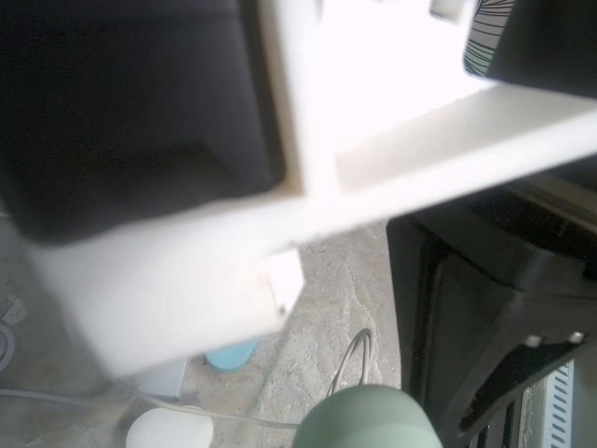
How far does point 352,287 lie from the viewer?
1.310 feet

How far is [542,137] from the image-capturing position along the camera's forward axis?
5.0cm

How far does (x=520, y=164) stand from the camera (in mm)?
51

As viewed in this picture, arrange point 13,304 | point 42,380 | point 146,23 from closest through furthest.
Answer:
1. point 146,23
2. point 42,380
3. point 13,304

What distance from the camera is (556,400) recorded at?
0.363 meters

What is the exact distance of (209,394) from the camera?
32.6 cm

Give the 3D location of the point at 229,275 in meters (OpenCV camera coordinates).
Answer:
(-0.009, 0.007, 0.050)

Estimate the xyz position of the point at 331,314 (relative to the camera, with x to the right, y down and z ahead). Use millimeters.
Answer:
(37, 91, 380)

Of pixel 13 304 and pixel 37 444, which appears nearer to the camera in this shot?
pixel 37 444

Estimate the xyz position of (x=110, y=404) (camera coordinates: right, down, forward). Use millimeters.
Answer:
(-146, 137, 314)

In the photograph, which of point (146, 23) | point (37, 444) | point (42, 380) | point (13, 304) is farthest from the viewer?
point (13, 304)

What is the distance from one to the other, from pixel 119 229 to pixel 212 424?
12.50 inches

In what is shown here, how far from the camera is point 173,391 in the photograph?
0.980ft

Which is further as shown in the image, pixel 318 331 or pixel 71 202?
pixel 318 331

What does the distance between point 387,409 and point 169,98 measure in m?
0.074

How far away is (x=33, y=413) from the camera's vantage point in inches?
12.05

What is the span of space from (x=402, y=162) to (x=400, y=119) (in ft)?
0.045

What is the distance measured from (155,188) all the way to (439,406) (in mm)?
92

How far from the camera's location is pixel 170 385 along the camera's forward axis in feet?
0.985

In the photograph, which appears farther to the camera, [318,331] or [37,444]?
[318,331]

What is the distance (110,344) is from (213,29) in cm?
3.6

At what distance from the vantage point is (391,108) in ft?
0.199

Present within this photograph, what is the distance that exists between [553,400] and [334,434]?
433 mm
